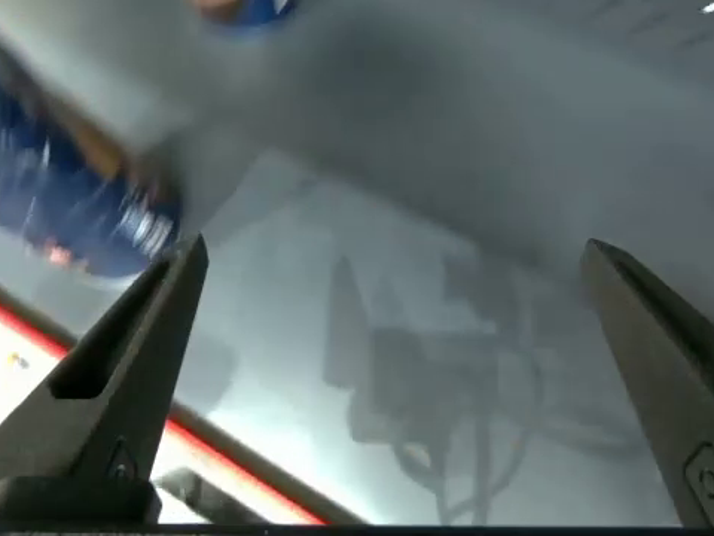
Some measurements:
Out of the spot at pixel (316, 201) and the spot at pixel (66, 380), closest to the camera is the spot at pixel (66, 380).
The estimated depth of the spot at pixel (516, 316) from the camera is 9.8 inches.
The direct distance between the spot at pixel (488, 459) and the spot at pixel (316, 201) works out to 6.4 inches.
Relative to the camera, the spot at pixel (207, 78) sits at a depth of 12.2 inches.
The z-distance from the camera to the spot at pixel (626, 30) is 11.0 inches.
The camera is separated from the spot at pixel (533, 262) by 10.1 inches.
